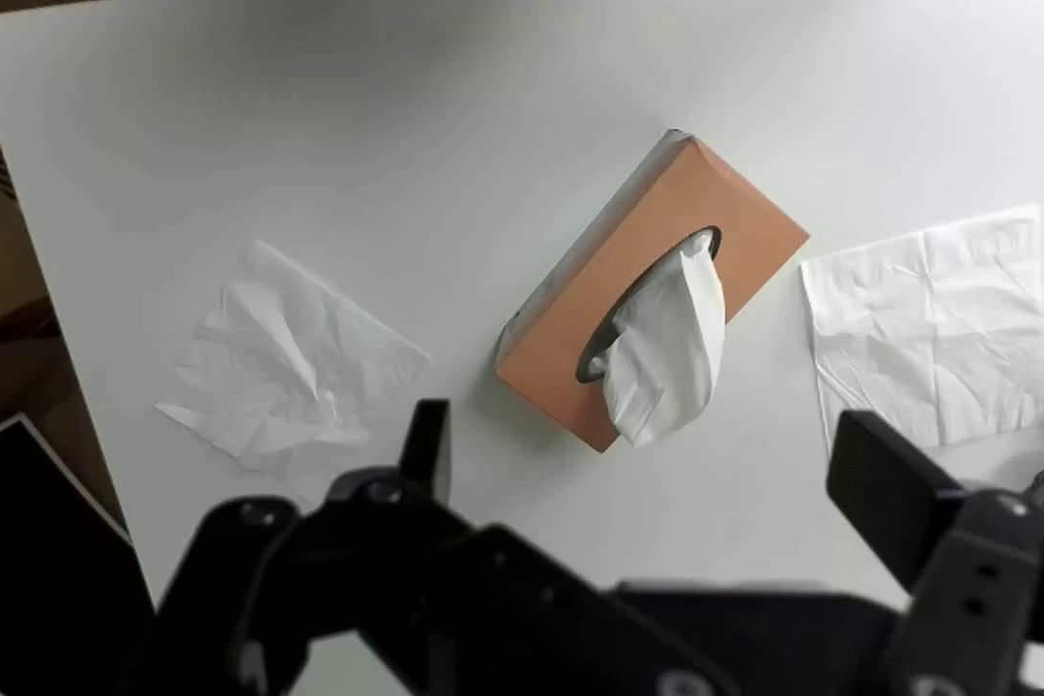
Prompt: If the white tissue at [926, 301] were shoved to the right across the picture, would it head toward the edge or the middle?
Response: The edge.

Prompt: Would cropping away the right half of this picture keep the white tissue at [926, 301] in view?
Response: No.

